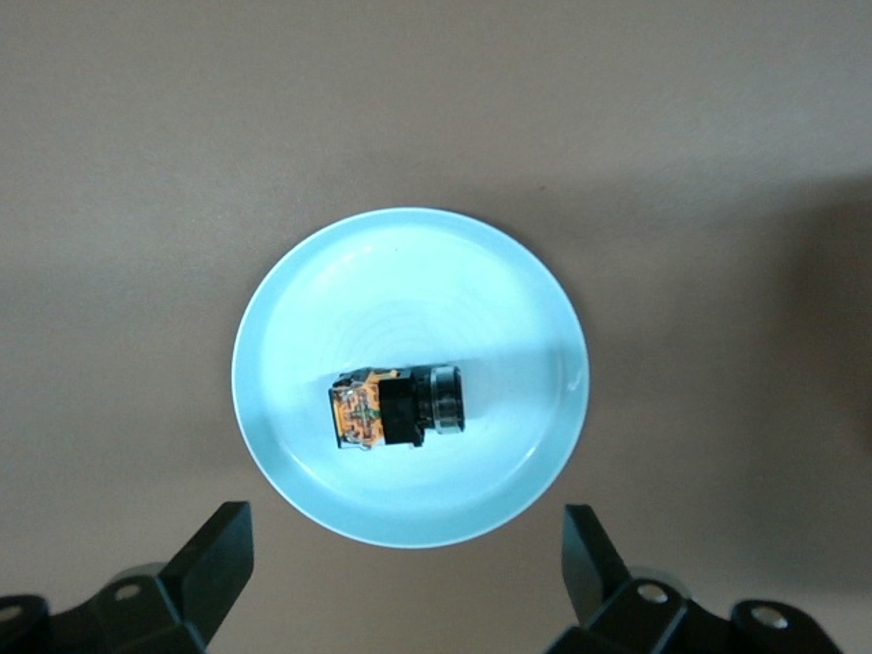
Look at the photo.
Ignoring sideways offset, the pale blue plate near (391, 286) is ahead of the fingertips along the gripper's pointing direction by 122 mm.
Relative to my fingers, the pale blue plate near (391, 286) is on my left.
